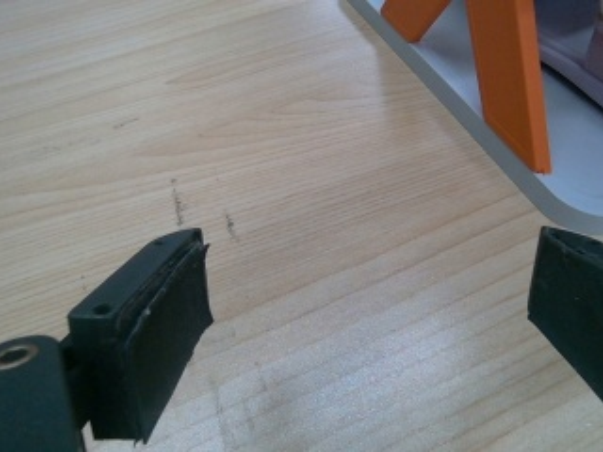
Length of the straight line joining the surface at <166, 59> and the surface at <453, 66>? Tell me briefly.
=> 174 millimeters or so.
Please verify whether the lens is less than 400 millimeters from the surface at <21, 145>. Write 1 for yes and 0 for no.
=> 1
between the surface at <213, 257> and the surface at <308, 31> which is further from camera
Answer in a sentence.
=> The more distant is the surface at <308, 31>.
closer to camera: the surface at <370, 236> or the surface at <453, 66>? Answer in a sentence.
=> The surface at <370, 236> is closer to the camera.
